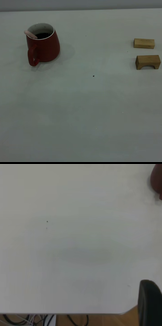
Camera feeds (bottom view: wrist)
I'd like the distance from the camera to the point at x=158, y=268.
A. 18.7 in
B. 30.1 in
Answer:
A
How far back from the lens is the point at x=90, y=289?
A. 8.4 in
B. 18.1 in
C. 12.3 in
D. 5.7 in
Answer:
B
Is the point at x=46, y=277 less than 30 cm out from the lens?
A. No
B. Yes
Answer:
A
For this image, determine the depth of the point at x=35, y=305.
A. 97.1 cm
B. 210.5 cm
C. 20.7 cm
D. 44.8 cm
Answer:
D
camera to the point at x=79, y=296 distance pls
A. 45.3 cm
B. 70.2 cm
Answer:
A
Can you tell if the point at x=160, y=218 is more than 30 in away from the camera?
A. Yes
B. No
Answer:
B
